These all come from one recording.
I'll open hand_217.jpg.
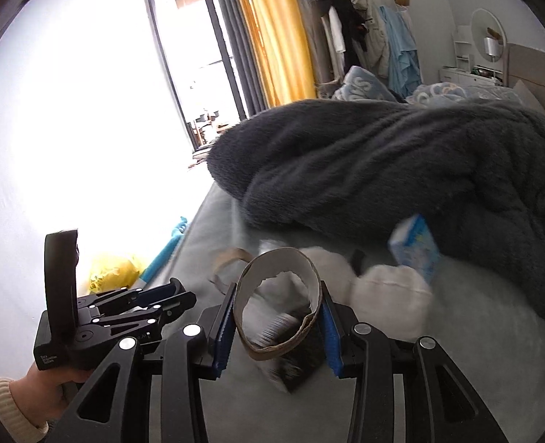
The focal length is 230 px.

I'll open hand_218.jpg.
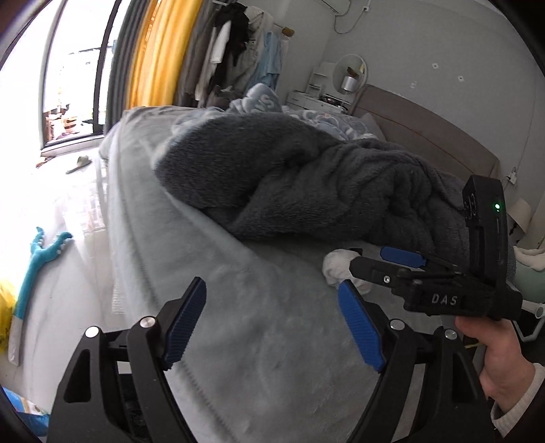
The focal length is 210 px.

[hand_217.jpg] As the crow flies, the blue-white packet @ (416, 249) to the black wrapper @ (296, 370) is 6.0 inches.
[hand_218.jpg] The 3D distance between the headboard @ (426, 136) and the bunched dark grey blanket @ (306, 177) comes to 70.9 inches.
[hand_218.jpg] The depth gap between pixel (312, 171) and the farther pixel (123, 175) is 2.1 inches.
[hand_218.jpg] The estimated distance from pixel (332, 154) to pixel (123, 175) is 15.7 inches.
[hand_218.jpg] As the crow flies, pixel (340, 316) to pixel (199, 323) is 5.8 inches.
